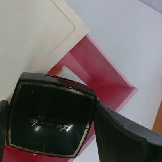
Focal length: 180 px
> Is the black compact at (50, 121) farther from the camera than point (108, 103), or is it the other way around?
point (108, 103)
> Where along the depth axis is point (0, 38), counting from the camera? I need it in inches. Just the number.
5.7
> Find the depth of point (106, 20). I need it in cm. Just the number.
44.5
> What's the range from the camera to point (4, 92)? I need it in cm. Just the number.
14.5
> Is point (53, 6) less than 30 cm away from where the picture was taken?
yes
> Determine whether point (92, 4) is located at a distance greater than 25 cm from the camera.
yes
